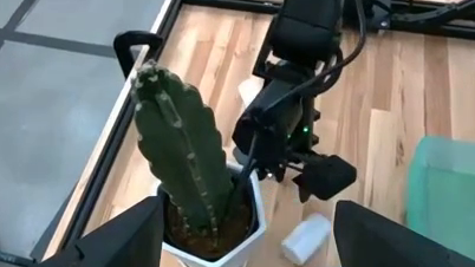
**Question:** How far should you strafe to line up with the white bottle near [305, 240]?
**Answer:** 10.6 centimetres right

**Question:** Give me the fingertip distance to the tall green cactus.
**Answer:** 19.7 centimetres

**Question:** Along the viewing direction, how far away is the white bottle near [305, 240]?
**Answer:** 52.6 centimetres

